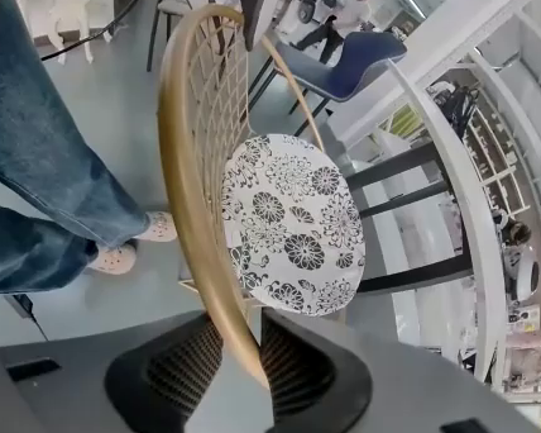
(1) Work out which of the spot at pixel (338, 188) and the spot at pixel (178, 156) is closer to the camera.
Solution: The spot at pixel (178, 156)
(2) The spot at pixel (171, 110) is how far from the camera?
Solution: About 7.3 cm
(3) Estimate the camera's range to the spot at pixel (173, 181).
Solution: About 7.4 cm
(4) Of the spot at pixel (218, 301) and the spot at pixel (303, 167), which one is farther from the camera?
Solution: The spot at pixel (303, 167)
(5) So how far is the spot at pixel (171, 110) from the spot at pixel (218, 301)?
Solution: About 9.3 cm
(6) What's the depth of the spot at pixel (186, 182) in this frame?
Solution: About 7.6 cm
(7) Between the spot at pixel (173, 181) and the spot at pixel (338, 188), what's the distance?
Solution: About 45.5 cm
